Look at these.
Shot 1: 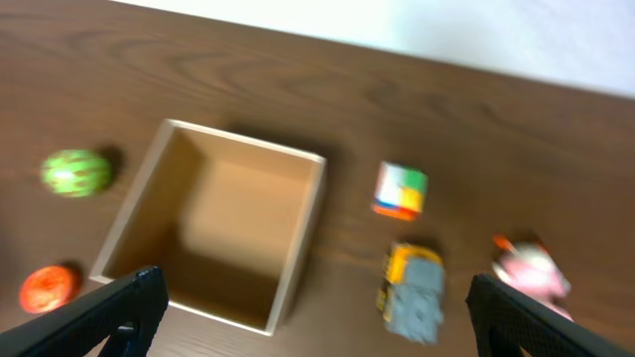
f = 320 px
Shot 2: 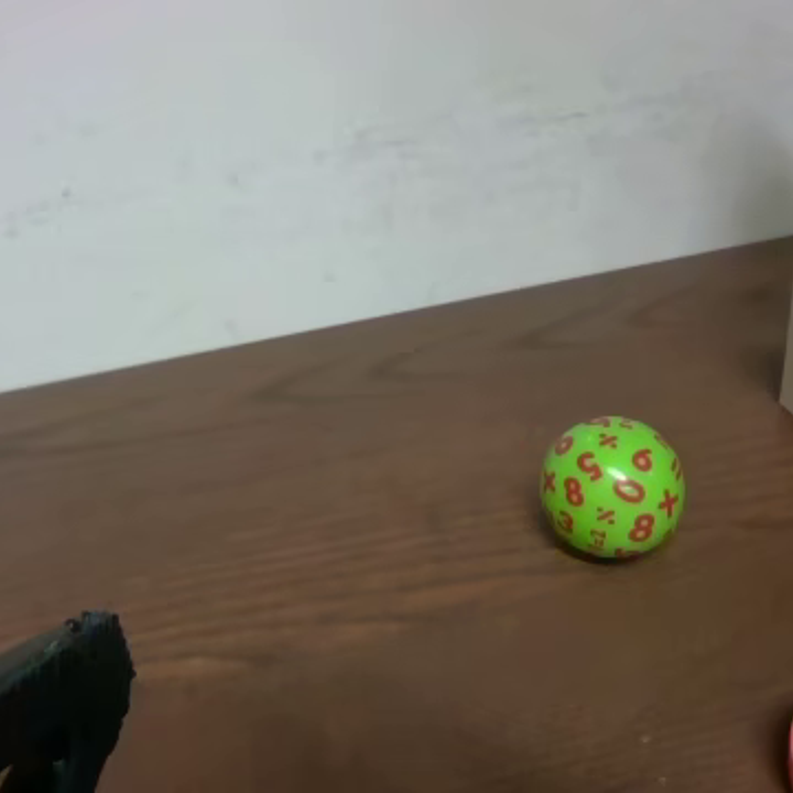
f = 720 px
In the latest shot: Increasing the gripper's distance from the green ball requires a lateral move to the left.
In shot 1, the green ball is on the left.
